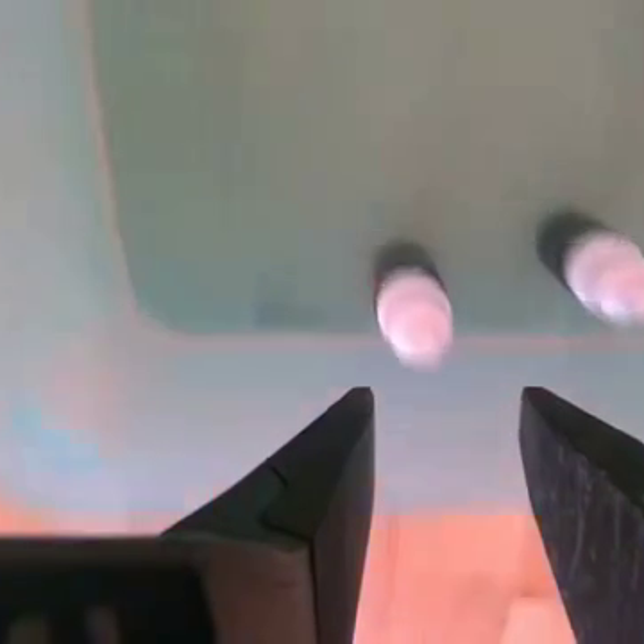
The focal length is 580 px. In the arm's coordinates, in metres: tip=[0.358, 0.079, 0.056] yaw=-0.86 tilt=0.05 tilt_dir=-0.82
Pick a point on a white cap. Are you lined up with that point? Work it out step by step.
White cap: at (414, 306)
Going straight down, the gripper lands at: (422, 361)
Offset right in the image ≈ -0.002 m
Offset up in the image ≈ 0.014 m
Image right, in the arm's axes = (cos(yaw), sin(yaw)) = (cos(-0.86), sin(-0.86)) = (0.652, -0.758)
Image up, in the arm's axes = (-sin(yaw), cos(yaw)) = (0.758, 0.652)
Move = offset right · image right + offset up · image up = -0.002 · (0.652, -0.758) + 0.014 · (0.758, 0.652) = (0.009, 0.011) m
Goal = tip + move = (0.358, 0.079) + (0.009, 0.011) = (0.367, 0.090) m
Distance to move = √(0.009² + 0.011²) = 0.014 m
Lined up (within 0.02 m)? 0.014 < 0.02, so yes
